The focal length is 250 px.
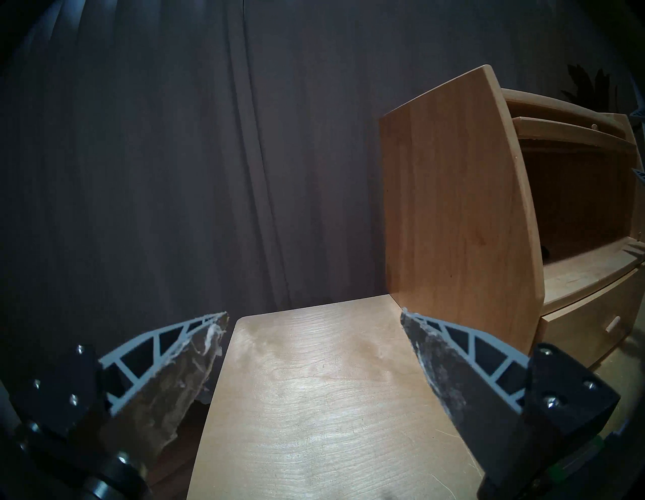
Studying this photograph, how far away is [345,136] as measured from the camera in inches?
39.06

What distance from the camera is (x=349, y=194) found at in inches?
41.45

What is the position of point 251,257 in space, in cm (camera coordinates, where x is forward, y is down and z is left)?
(105.8, 3.8, 29.6)

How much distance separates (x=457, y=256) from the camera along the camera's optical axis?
0.313 m

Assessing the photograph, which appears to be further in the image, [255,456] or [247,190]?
[247,190]

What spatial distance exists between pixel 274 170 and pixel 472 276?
2.838 feet

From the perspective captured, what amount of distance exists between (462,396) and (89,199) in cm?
133.5

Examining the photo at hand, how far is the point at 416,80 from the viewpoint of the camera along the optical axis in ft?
3.180

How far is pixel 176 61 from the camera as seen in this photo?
0.812 metres

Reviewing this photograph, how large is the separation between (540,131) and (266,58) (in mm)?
1012

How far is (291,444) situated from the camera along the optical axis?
26.8 cm

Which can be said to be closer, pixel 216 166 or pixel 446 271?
pixel 446 271

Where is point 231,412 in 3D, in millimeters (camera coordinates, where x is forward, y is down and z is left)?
(318, 231, 124)

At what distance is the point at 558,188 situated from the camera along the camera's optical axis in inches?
18.23

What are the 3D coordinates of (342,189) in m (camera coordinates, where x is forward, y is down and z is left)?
(1.044, -0.256, -0.098)

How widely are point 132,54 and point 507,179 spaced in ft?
4.308

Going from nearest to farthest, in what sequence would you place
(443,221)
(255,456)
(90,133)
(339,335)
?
(255,456)
(443,221)
(339,335)
(90,133)

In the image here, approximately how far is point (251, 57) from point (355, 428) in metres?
1.171

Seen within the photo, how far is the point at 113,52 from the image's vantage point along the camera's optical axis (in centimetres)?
74.7

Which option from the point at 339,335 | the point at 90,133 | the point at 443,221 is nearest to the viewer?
the point at 443,221

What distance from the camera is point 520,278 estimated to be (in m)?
0.213

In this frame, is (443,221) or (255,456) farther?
(443,221)

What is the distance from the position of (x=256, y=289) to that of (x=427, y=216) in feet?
2.918
